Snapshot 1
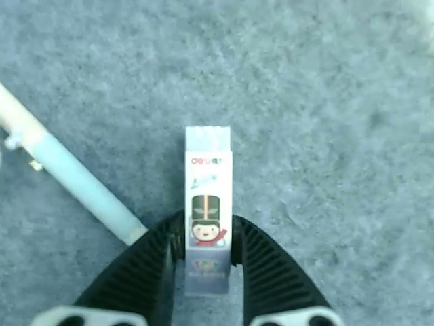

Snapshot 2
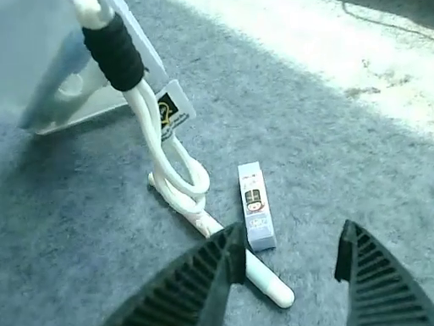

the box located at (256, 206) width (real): 0.7 in
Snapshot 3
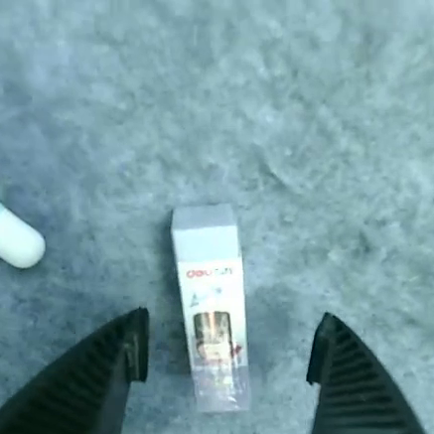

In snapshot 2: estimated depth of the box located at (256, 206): 10.1 in
